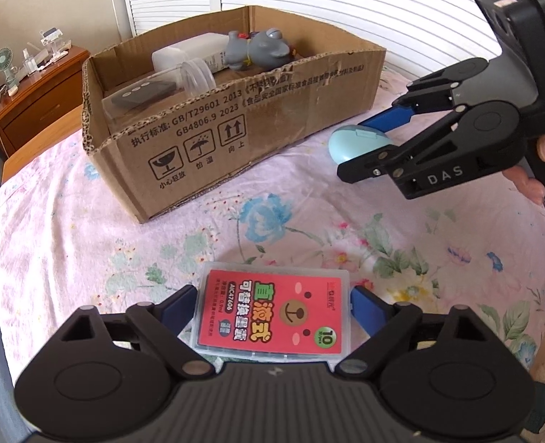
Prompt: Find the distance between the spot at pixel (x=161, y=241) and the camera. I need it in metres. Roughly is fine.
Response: About 0.17 metres

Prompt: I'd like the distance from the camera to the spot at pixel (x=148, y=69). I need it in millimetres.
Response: About 294 millimetres

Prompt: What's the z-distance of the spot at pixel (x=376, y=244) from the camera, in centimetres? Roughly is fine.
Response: About 17 centimetres

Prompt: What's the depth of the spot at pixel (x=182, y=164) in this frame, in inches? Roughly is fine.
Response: About 6 inches

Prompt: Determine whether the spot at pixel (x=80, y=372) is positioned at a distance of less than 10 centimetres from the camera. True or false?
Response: True

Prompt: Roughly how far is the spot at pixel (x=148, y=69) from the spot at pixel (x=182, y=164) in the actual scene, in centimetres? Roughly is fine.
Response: About 24 centimetres

